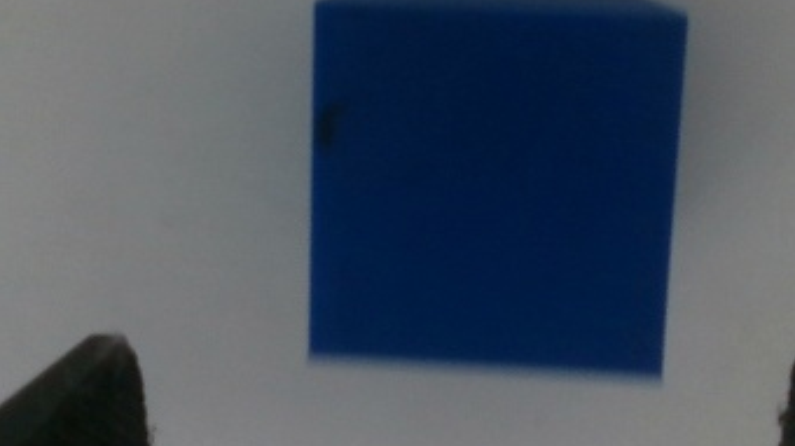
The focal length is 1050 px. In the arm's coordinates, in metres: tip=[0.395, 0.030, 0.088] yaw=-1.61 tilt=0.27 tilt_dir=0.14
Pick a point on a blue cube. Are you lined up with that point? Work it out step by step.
Blue cube: at (496, 94)
Spot straight below the gripper: (457, 344)
Error right in the picture: about 0.006 m
Error up in the picture: about 0.035 m
Picture right, in the arm's axes = (cos(yaw), sin(yaw)) = (cos(-1.61), sin(-1.61)) = (-0.039, -0.999)
Picture up, in the arm's axes = (-sin(yaw), cos(yaw)) = (0.999, -0.039)
Move = error right * picture right + error up * picture up = 0.006 * (-0.039, -0.999) + 0.035 * (0.999, -0.039) = (0.035, -0.007) m
Goal = tip + move = (0.395, 0.030) + (0.035, -0.007) = (0.430, 0.023) m
Distance to move = sqrt(0.035^2 + (-0.007)^2) = 0.036 m
Lined up (within 0.02 m)? 0.036 >= 0.02, so no
